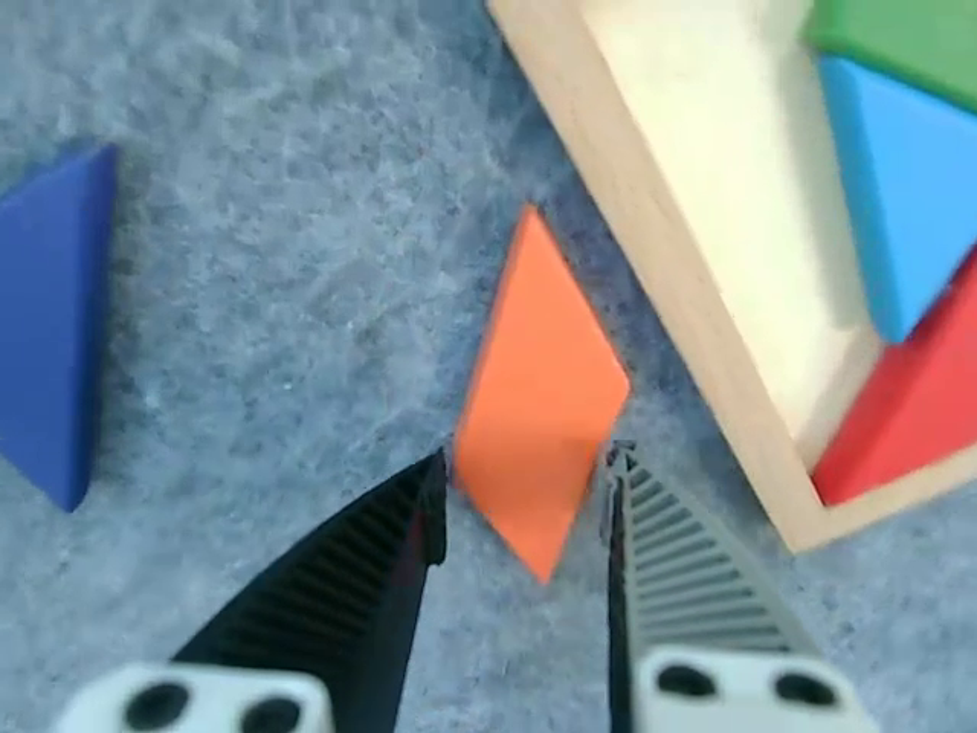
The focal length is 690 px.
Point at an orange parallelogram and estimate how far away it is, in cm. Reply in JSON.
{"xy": [542, 382], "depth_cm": 11.7}
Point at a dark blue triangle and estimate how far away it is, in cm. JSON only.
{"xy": [61, 321], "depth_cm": 10.3}
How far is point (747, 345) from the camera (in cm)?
11.7
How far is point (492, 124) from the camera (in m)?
0.10
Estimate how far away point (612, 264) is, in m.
0.11
